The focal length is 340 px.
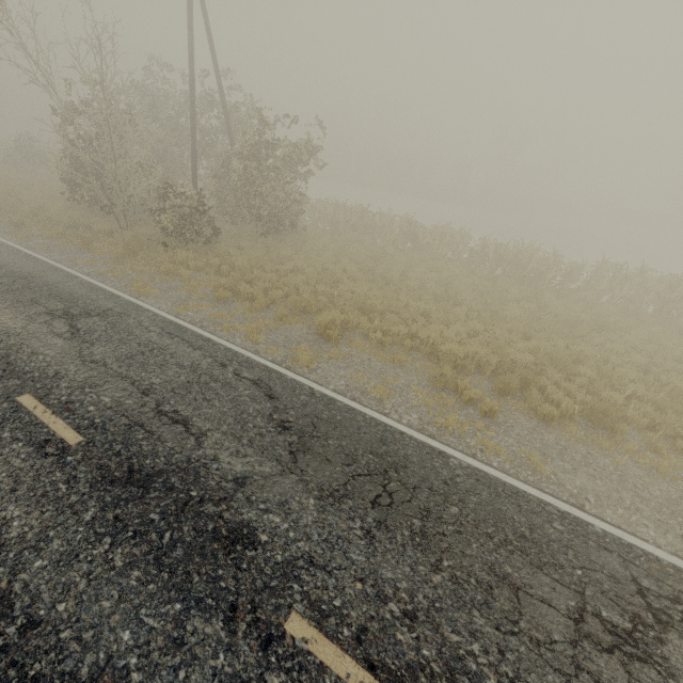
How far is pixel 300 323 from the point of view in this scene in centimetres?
1012

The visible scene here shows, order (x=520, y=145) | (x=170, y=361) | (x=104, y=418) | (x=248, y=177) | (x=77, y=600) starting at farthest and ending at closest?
(x=520, y=145) → (x=248, y=177) → (x=170, y=361) → (x=104, y=418) → (x=77, y=600)

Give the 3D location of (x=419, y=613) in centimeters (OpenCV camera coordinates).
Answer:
(88, 304, 382)

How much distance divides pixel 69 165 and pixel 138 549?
19509 mm

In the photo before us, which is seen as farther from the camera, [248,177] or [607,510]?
[248,177]

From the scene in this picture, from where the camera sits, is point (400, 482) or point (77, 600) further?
point (400, 482)

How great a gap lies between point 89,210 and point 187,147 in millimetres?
8104

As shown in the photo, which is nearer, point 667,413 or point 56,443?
point 56,443

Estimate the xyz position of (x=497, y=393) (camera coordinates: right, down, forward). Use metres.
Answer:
(3.73, 1.24, 8.16)

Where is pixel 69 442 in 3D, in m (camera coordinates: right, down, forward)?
(-4.15, 1.54, 5.22)

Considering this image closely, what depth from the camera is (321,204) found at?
72.3 ft

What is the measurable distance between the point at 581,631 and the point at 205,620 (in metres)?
4.15

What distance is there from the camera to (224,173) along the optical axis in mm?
17172

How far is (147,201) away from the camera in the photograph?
17.5 meters

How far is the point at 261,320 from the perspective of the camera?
9727 millimetres

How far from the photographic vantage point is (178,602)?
3639 millimetres

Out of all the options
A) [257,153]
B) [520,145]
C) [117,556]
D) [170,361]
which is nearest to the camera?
[117,556]

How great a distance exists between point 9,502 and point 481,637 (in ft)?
19.4

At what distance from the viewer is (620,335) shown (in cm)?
1214

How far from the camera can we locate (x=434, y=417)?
7.16 metres

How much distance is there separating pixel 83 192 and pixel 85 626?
1906 centimetres

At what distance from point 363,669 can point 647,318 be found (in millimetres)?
15652
